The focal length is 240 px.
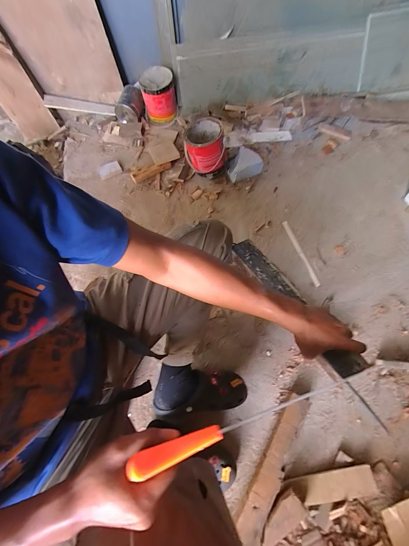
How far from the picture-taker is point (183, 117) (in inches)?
48.01

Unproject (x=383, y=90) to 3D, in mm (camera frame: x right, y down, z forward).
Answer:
(909, -925, 1204)

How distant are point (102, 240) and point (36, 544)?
0.32m

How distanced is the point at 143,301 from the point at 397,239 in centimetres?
95.0

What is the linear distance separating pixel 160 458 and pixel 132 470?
2.8 cm

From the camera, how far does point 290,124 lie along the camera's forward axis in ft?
3.63

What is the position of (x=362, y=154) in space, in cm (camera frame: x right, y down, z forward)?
(69.7, -52.2, 104.4)

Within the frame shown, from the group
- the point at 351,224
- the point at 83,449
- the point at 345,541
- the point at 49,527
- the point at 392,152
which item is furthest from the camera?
the point at 392,152

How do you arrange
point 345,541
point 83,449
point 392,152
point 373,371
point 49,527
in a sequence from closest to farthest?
point 49,527 → point 83,449 → point 345,541 → point 373,371 → point 392,152

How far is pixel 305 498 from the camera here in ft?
1.92

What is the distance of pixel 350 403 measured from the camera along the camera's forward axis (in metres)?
0.68

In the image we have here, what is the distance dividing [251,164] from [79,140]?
0.83 m

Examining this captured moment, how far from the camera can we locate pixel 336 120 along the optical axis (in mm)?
1094

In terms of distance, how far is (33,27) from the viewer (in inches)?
35.24

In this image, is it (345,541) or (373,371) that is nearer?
(345,541)

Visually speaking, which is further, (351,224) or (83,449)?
(351,224)

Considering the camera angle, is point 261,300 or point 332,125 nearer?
point 261,300

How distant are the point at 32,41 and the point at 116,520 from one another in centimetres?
146.7

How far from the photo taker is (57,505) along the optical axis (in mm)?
242

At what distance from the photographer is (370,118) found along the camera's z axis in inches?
43.13

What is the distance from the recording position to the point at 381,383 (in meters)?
0.69

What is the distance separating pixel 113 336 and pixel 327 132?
4.073ft

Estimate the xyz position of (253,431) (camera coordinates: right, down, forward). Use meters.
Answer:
(0.137, 0.444, 0.666)
